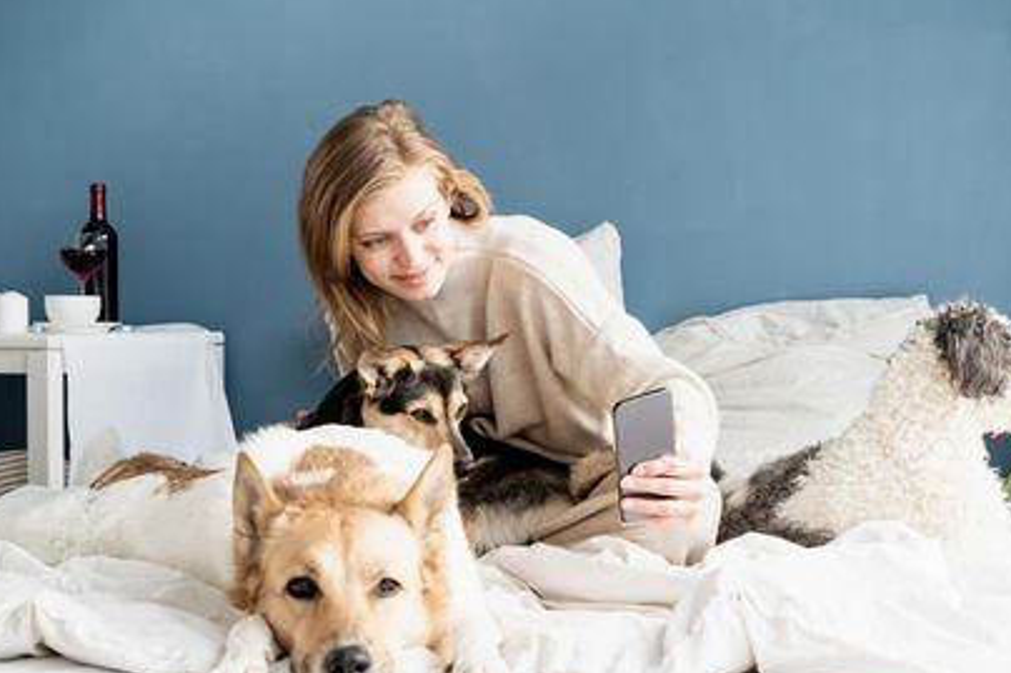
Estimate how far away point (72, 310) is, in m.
3.43
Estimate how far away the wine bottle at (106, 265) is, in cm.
376.4
